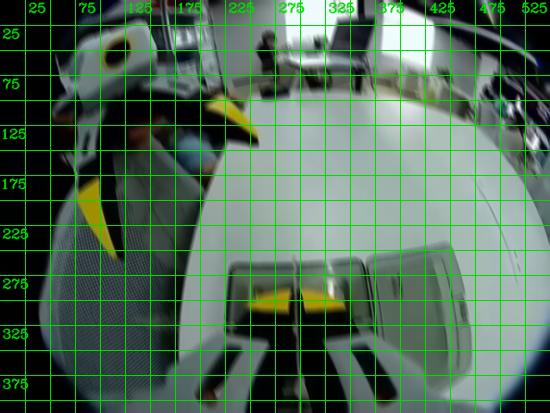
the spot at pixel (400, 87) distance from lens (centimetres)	303.3
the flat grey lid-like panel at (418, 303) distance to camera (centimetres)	12.6
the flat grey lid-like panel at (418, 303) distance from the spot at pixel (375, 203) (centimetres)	15.2
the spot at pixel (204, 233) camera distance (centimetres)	22.7
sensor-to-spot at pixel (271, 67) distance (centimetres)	275.9
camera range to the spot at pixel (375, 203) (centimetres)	24.0
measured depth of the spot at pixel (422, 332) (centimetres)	10.7
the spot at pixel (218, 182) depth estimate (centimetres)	28.5
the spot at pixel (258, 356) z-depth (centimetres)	4.6
